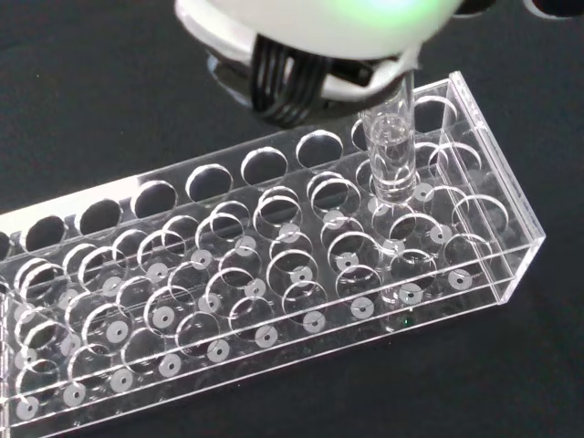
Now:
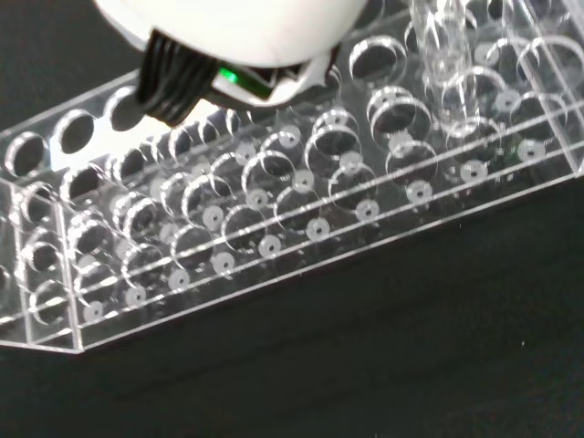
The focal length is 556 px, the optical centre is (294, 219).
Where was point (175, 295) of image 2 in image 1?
[117, 397]
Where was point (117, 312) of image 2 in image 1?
[55, 412]
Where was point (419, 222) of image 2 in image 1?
[361, 335]
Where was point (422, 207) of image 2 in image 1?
[366, 324]
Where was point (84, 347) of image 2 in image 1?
out of view
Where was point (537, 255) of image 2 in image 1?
[465, 376]
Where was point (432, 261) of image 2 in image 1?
[371, 375]
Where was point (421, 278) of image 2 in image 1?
[360, 391]
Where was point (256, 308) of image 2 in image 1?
[199, 414]
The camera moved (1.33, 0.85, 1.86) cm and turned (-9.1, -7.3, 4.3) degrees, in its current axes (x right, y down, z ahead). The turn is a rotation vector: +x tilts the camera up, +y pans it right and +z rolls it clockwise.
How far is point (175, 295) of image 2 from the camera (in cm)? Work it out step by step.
Same point in image 1: (117, 397)
Lens distortion: small
With the camera's turn undone = (117, 397) rotated by (9.1, 7.3, -4.3) degrees = (207, 309)
Disparity in x = 207 - 175 = 32 px
Pixels from centre = 207 - 294 = -87 px
Depth = (focal length · move right - pixels from centre · move ahead) / disparity = (556 · 1.33 - (-87) · 1.86) / 32 = (739.48 - (-161.82)) / 32 = 901.3 / 32 = 28.2 cm
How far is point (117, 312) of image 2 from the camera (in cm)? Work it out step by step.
Same point in image 1: (55, 412)
Lens distortion: small
With the camera's turn undone = (55, 412) rotated by (9.1, 7.3, -4.3) degrees = (153, 325)
Disparity in x = 153 - 117 = 36 px
Pixels from centre = 153 - 294 = -141 px
Depth = (focal length · move right - pixels from centre · move ahead) / disparity = (556 · 1.33 - (-141) · 1.86) / 36 = (739.48 - (-262.26)) / 36 = 1001.74 / 36 = 27.8 cm
